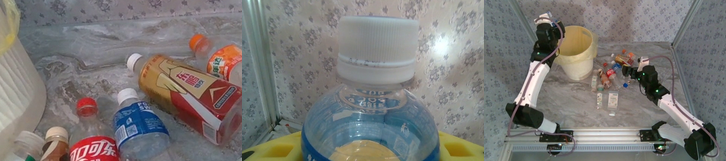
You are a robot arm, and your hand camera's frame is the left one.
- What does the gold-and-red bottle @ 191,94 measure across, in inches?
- 2.8 in
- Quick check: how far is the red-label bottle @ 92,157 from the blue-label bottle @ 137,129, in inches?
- 2.4 in
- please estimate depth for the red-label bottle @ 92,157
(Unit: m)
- 0.311 m
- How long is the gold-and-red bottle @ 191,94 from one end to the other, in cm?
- 17.9 cm
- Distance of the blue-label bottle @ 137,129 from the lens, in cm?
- 32.0 cm
